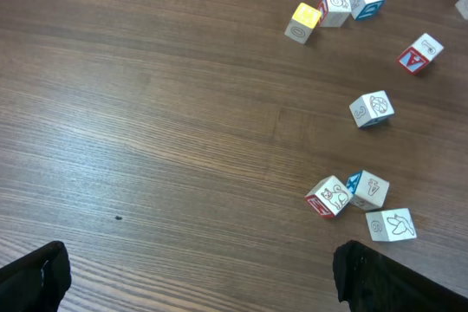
fingertip closer (the bird cube at (390,222) or the cat cube at (307,16)) = the bird cube
gripper advance needed to reach the red-faced cube at (420,53) = 0.292 meters
the red-faced cube at (420,53) offset above or below gripper aim (wrist camera) = up by 0.036 meters
gripper lateral delta to the red-faced cube at (420,53) = right by 0.262 meters
